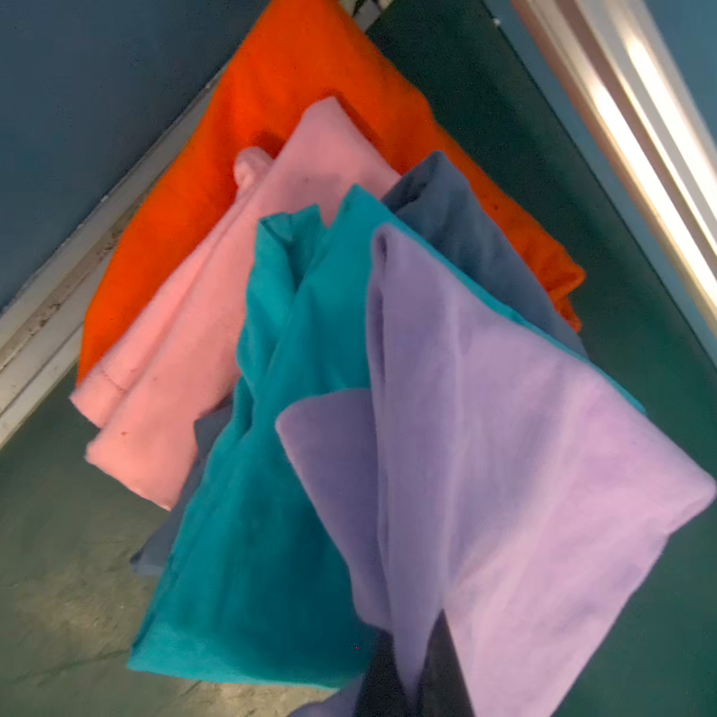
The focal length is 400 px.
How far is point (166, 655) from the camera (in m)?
0.15
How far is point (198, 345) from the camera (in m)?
0.17
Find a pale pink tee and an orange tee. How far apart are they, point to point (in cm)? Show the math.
Pale pink tee: at (167, 374), depth ~ 17.6 cm
Orange tee: at (306, 58), depth ~ 18.2 cm
Gap in the image plane ~ 14.7 cm
Depth gap = 18.2 - 17.6 = 0.6 cm
Total distance = sqrt(gap in the image plane**2 + depth gap**2) = sqrt(14.7**2 + 0.6**2) = 14.7 cm
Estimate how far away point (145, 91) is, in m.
0.18
